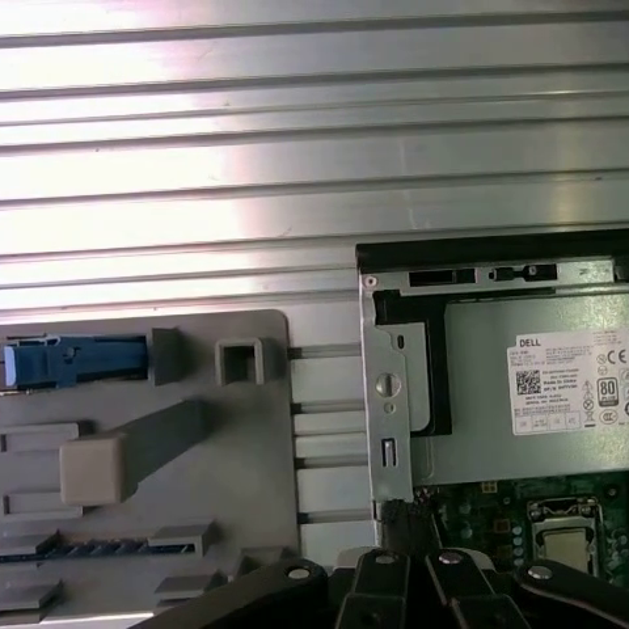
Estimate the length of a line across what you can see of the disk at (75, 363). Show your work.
True size ≈ 2.3 cm
Opposite edges: (74, 337), (77, 382)
Apparent size = √((77 - 74)² + (382 - 337)²) = 45 px
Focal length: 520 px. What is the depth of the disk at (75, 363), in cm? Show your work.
Distance = focal length · true size / apparent size = 520 · 2.3 / 45 = 26.6 cm
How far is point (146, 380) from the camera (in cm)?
36.4
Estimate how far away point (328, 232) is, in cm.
37.7
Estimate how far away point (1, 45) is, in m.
0.38
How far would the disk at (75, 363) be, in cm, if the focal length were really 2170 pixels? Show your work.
Distance = focal length · true size / apparent size = 2170 · 2.3 / 45 = 110.9 cm
